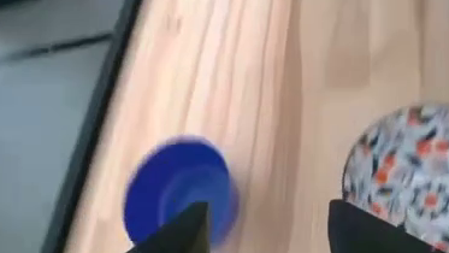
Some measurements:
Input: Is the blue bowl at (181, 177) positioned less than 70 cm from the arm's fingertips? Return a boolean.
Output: True
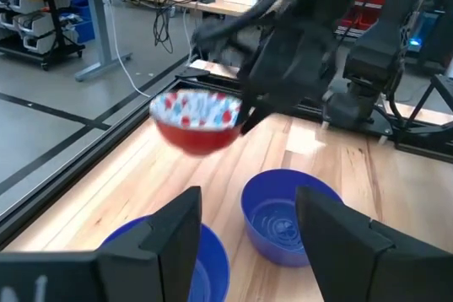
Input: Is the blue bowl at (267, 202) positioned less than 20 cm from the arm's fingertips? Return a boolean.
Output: False
